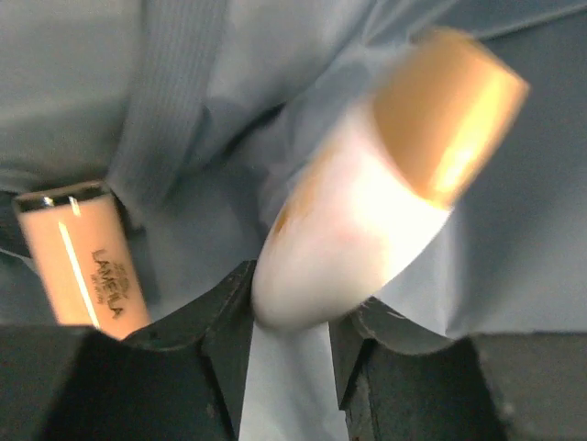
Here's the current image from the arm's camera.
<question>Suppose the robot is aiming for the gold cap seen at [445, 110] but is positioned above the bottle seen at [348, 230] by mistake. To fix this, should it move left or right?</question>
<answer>right</answer>
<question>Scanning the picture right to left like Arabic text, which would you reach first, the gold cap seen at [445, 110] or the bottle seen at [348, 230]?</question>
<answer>the gold cap</answer>
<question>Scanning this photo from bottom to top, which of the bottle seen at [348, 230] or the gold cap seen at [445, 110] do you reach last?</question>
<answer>the gold cap</answer>
